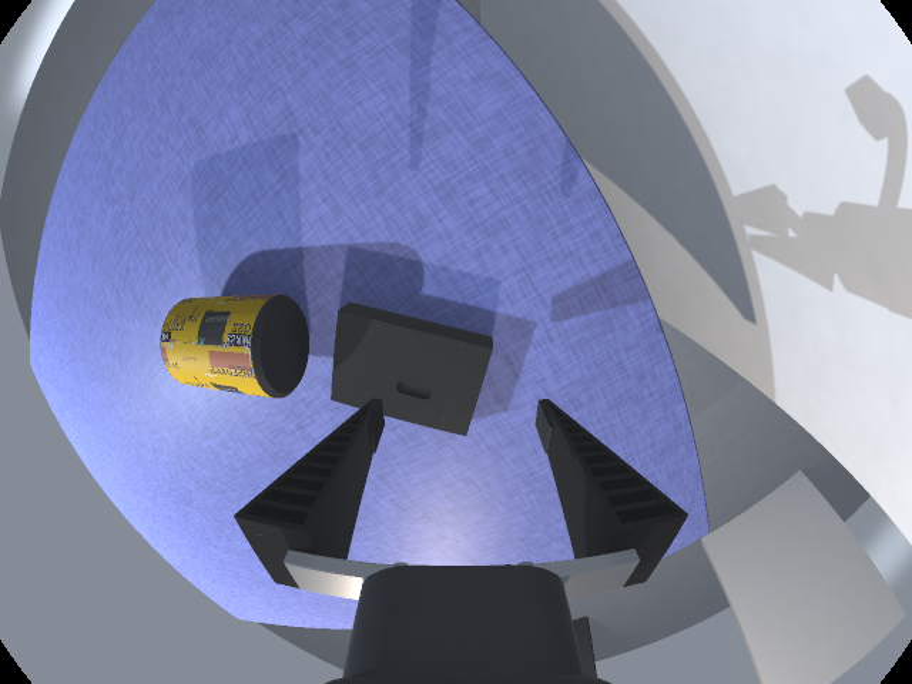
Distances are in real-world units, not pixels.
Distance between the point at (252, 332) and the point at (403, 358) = 103 millimeters
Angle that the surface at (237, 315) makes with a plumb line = 36 deg
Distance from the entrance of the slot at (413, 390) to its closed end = 3 millimeters
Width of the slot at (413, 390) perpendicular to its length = 10 millimeters
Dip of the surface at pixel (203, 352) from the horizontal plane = 11 deg
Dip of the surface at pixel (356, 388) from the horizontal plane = 0 deg
